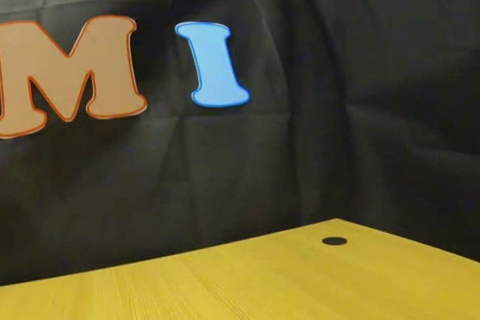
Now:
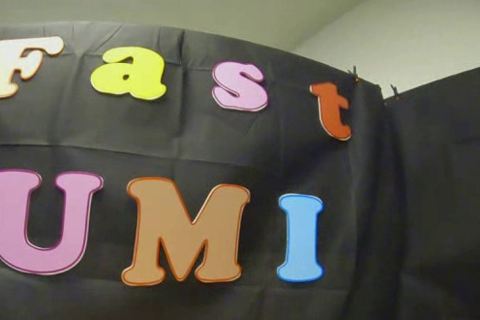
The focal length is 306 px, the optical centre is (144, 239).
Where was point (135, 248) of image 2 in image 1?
[1, 96]
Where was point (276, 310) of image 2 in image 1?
[204, 145]
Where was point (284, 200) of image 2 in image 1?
[181, 27]
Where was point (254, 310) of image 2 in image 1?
[176, 148]
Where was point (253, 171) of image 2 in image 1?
[135, 4]
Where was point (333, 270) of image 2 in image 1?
[262, 93]
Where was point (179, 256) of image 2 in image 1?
[60, 94]
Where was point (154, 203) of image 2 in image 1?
[15, 44]
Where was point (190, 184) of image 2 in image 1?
[60, 26]
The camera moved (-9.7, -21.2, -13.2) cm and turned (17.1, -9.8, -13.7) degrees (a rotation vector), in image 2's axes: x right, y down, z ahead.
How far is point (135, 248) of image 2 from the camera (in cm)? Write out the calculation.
Match in image 1: (1, 96)
Lens distortion: too large to triangulate
Depth by eye ≈ 74.8 cm
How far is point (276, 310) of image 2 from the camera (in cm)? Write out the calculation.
Match in image 1: (204, 145)
Lens distortion: too large to triangulate
Depth by eye ≈ 78.3 cm
